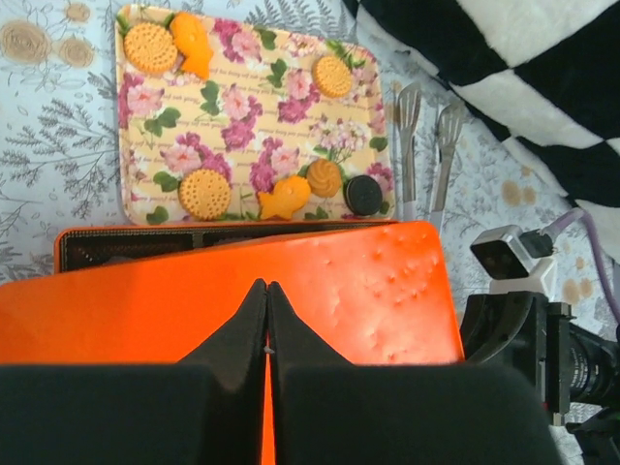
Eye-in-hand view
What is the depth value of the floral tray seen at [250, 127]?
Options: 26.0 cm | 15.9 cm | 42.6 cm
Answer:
42.6 cm
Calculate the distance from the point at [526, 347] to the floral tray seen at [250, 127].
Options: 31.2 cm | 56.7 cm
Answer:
31.2 cm
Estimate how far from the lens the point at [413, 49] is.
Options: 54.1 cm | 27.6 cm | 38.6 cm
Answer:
54.1 cm
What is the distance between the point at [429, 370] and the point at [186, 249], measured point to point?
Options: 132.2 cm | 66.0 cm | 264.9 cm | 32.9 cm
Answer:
32.9 cm
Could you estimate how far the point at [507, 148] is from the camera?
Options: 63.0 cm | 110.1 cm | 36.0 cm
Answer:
63.0 cm
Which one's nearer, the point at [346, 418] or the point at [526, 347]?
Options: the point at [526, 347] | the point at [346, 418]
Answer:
the point at [346, 418]
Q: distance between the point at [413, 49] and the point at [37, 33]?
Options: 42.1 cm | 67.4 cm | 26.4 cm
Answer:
42.1 cm
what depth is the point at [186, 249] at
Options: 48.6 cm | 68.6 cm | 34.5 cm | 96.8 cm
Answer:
34.5 cm
